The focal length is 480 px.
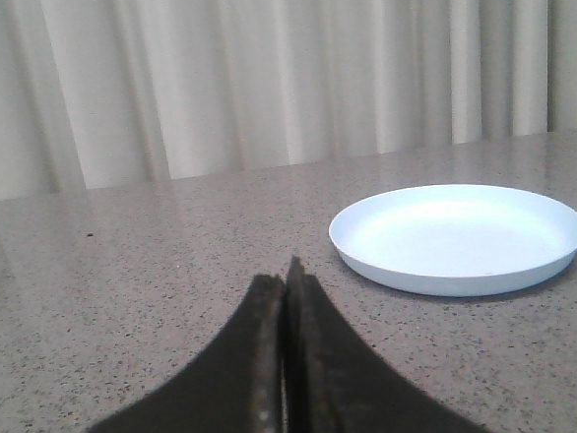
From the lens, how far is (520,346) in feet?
0.855

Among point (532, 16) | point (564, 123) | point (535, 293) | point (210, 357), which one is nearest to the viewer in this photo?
point (210, 357)

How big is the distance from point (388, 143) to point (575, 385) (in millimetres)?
513

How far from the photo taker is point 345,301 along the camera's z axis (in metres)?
0.328

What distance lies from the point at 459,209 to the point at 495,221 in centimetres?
3.7

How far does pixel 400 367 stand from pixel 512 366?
55 millimetres

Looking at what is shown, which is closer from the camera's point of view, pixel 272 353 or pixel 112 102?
pixel 272 353

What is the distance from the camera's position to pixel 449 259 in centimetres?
36.6

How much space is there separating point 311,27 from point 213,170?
0.803ft

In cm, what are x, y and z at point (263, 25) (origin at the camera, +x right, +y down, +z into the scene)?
(-3.4, -25.9, 64.6)

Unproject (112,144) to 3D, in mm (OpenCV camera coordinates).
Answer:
(-252, -104, 692)

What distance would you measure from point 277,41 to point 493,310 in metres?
0.484

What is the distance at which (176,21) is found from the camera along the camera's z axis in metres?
0.632

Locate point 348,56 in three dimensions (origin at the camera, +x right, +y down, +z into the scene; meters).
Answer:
(0.083, -0.223, 0.667)

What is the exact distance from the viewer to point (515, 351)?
0.257 m

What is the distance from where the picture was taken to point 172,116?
2.222 ft

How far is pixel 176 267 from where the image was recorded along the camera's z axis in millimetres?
416

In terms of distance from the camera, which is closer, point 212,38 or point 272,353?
point 272,353

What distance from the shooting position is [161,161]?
2.343ft

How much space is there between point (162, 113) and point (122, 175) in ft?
0.368

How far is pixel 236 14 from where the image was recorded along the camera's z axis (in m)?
0.641

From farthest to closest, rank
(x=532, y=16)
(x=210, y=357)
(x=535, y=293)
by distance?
(x=532, y=16) → (x=535, y=293) → (x=210, y=357)

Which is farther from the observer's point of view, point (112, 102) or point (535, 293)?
point (112, 102)
